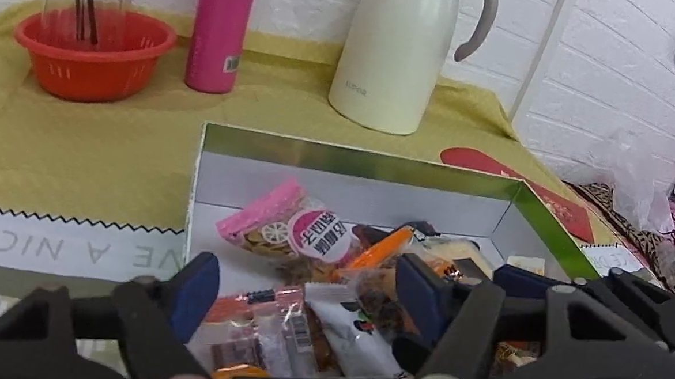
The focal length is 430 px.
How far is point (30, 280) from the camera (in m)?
0.20
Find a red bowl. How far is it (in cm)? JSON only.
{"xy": [70, 74], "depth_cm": 35.5}
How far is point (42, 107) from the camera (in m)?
0.35
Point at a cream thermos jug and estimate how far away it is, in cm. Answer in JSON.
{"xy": [403, 24], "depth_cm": 48.3}
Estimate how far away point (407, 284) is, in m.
0.13
